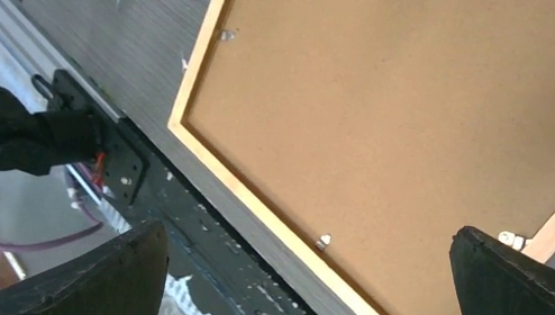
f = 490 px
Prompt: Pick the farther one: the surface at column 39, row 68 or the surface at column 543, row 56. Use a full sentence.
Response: Between the surface at column 39, row 68 and the surface at column 543, row 56, the object deeper in the scene is the surface at column 39, row 68.

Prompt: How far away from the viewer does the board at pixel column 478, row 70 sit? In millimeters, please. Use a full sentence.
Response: Judging by eye, the board at pixel column 478, row 70 is 311 millimeters from the camera.

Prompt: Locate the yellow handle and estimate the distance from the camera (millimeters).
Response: No yellow handle in view, so I can't say.

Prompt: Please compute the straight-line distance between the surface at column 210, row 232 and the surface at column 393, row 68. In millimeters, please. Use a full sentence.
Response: From the surface at column 210, row 232 to the surface at column 393, row 68 it is 258 millimeters.

